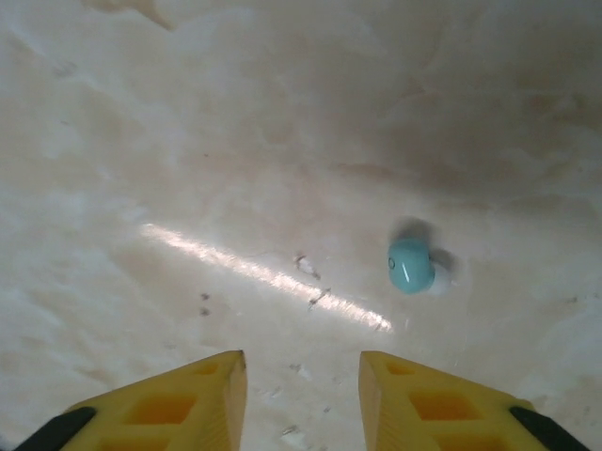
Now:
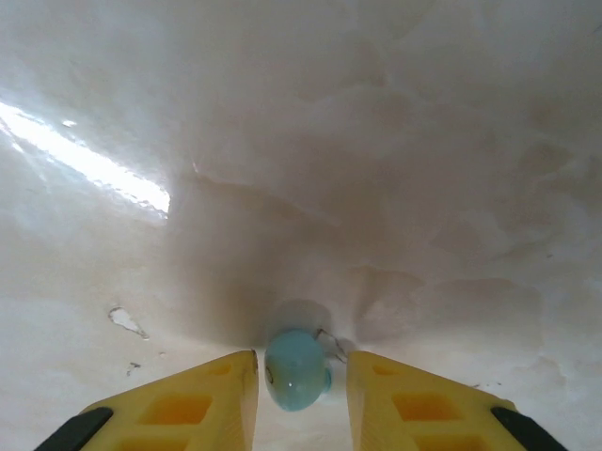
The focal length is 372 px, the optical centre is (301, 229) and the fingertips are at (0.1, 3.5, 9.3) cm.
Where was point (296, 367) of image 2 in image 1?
[409, 264]
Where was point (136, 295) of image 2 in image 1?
[311, 246]
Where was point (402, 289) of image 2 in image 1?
[476, 214]
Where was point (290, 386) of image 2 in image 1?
[406, 275]
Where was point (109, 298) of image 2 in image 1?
[296, 251]
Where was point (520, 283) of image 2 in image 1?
[567, 195]
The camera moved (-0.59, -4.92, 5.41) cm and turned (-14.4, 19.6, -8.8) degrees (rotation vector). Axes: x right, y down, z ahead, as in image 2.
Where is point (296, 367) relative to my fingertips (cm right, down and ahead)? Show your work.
Match in image 1: (409, 264)
Lens distortion: small
Corrected for the turn = (409, 264) rotated by (14.4, -19.6, 8.8) degrees = (280, 176)
Disparity in y = 176 - 367 = -191 px
Pixels from centre = 176 - 229 = -53 px
Depth = (focal length · move down - pixels from centre · move ahead) / disparity = (372 · (-4.92) - (-53) · 5.41) / (-191) = (-1830.24 - (-286.73)) / (-191) = -1543.51 / (-191) = 8.1 cm
Right of the camera = (x - centre x) · depth / focal length = (296 - 301) · 8.1 / 372 = -0.1 cm
Down from the camera = (y - centre y) · depth / focal length = (367 - 229) · 8.1 / 372 = 3.0 cm
From the fingertips = (right, down, depth) - fingertips = (-0.1, 3.0, 8.1) - (0.1, 3.5, 9.3) = (-0.2, -0.5, -1.2) cm
Would the fingertips close on that exact spot? maybe
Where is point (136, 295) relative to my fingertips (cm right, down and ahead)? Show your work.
Match in image 1: (311, 246)
Lens distortion: small
Corrected for the turn = (311, 246) rotated by (14.4, -19.6, 8.8) degrees = (183, 140)
Disparity in y = 140 - 295 = -155 px
Pixels from centre = 140 - 229 = -89 px
Depth = (focal length · move down - pixels from centre · move ahead) / disparity = (372 · (-4.92) - (-89) · 5.41) / (-155) = (-1830.24 - (-481.49)) / (-155) = -1348.75 / (-155) = 8.7 cm
Right of the camera = (x - centre x) · depth / focal length = (136 - 301) · 8.7 / 372 = -3.9 cm
Down from the camera = (y - centre y) · depth / focal length = (295 - 229) · 8.7 / 372 = 1.5 cm
From the fingertips = (right, down, depth) - fingertips = (-3.9, 1.5, 8.7) - (0.1, 3.5, 9.3) = (-4.0, -2.0, -0.6) cm
Would the fingertips close on that exact spot? no
